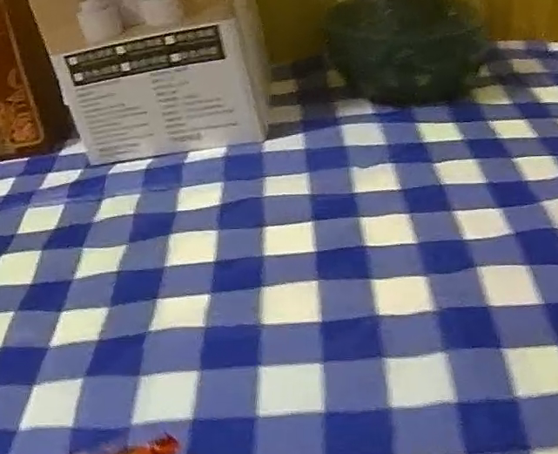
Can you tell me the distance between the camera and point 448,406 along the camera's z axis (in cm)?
24.7

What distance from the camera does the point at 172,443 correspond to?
23.0 cm

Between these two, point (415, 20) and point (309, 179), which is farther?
point (415, 20)

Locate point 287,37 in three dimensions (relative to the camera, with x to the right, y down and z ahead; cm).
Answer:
(1.3, -16.7, 55.8)

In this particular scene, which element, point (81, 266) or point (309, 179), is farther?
point (309, 179)

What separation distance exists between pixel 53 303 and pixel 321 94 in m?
0.28

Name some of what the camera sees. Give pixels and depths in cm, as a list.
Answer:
- blue checked tablecloth [318, 304]: 30.7 cm

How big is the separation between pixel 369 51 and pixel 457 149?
9.7cm

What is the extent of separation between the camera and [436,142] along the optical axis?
0.43m

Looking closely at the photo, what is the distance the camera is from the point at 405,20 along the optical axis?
44.4cm

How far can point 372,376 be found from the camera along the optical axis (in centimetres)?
26.5

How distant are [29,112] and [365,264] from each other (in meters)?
0.29

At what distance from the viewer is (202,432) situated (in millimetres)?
249

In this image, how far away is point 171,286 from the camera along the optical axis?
1.087 ft

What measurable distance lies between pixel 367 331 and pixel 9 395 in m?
0.17

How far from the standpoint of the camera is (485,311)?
0.29 metres

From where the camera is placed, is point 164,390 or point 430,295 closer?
point 164,390

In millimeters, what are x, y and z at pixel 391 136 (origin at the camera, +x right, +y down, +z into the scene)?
(78, -63, 440)
